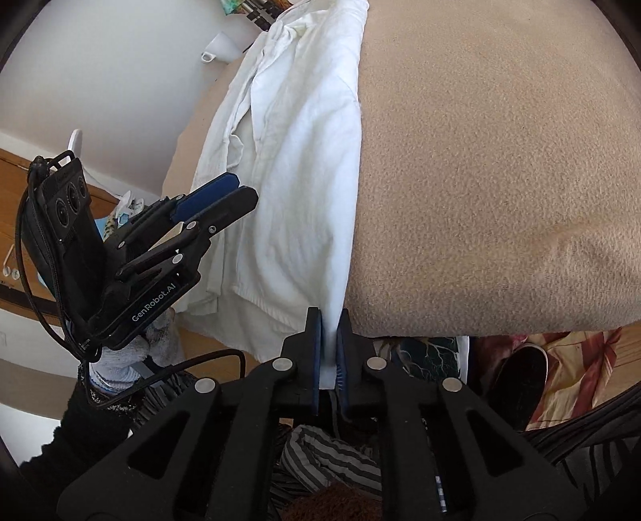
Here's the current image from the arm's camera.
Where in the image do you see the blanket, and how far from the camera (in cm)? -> [500, 160], 9.0 cm
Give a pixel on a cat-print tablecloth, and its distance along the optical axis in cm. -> I can't spot any cat-print tablecloth.
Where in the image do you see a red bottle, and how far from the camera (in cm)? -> This image doesn't seem to have a red bottle in it.
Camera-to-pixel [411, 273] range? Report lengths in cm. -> The camera is 10.8 cm from pixel [411, 273].
